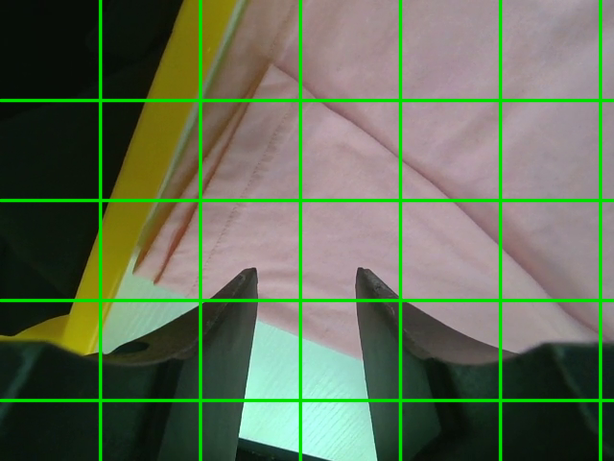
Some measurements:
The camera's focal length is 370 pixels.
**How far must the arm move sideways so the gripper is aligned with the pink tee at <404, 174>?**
5.3 centimetres right.

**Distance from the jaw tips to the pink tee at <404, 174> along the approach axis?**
6.4 centimetres.

